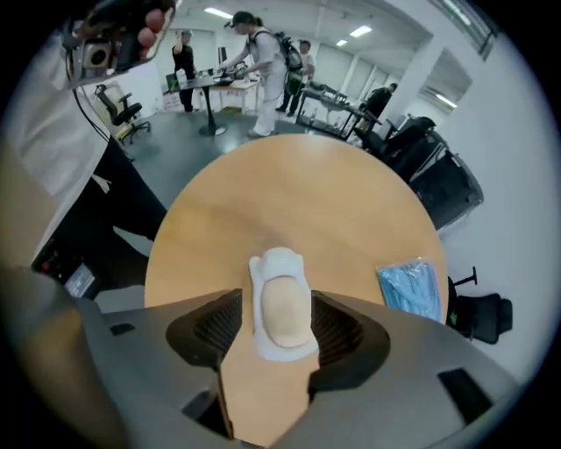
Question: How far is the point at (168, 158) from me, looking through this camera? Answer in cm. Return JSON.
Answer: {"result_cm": 100.7}

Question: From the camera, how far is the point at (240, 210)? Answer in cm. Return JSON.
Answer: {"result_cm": 25.0}

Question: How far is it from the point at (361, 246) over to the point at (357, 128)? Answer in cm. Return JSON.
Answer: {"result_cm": 169.8}

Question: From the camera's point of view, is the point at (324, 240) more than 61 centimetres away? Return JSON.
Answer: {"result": false}

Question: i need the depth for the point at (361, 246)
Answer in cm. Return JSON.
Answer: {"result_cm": 26.7}

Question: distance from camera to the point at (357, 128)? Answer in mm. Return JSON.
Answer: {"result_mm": 1233}

